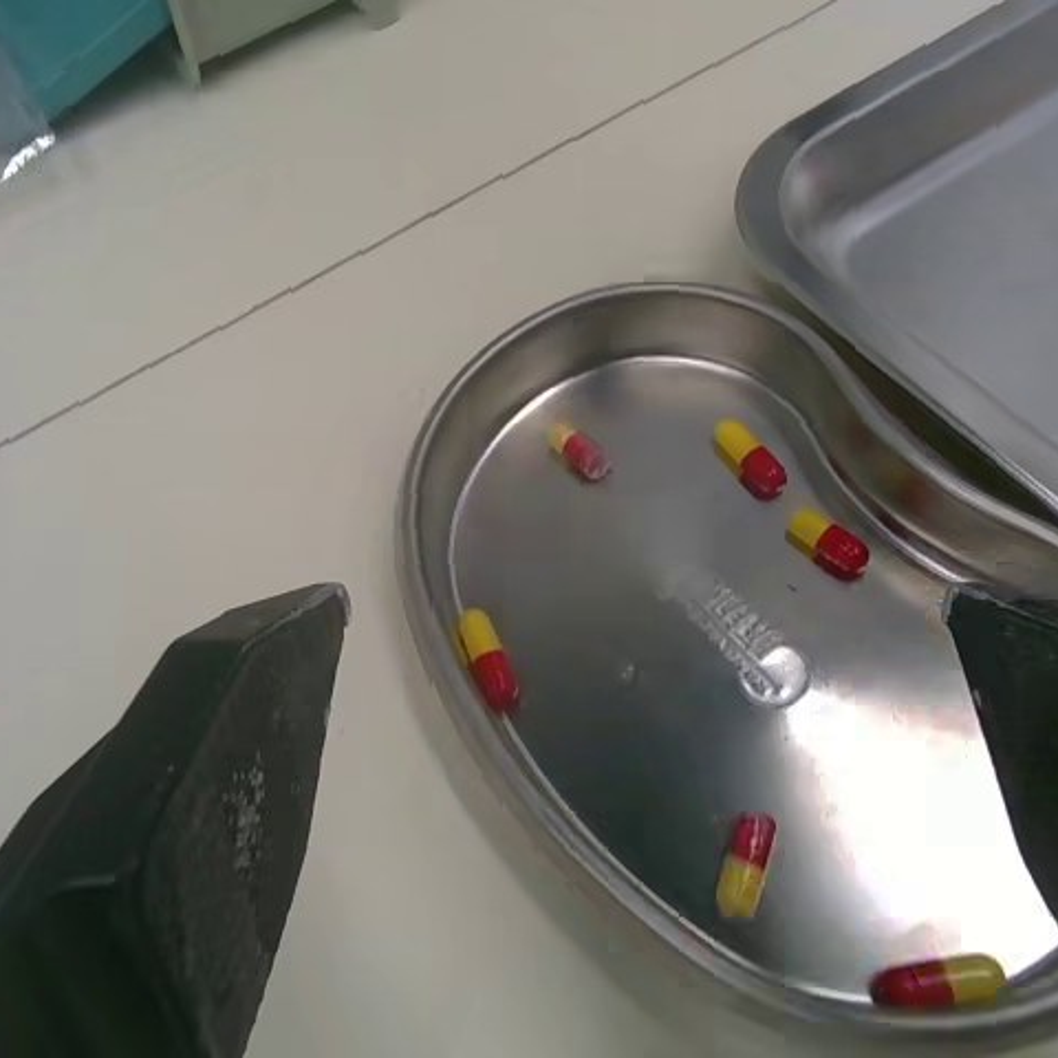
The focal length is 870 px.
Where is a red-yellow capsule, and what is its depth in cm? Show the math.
Position in the image: (834, 549)
Opposite edges: (795, 519), (863, 570)
Size in the image = √((863 − 795)² + (570 − 519)²) = 85 px
True size ≈ 2.0 cm
Depth = focal length × true size ÷ size in the image = 870 × 2.0 ÷ 85 = 20.5 cm
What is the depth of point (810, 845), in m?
0.168
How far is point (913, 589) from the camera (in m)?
0.192
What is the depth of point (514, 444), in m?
0.218
